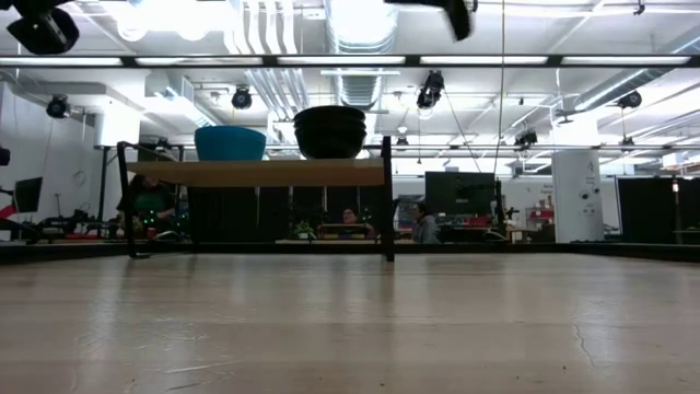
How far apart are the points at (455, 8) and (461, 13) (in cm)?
1.2
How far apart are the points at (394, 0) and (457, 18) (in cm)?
8.5
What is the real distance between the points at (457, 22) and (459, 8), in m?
0.020
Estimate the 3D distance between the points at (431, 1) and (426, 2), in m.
0.007
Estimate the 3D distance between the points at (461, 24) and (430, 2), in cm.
5.5
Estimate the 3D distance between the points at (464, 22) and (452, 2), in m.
0.031
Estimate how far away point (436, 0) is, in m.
0.428
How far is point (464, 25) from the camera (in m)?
0.462
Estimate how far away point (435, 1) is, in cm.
42.9
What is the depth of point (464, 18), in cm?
45.2
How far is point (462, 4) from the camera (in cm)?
45.9
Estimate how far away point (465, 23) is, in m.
0.459
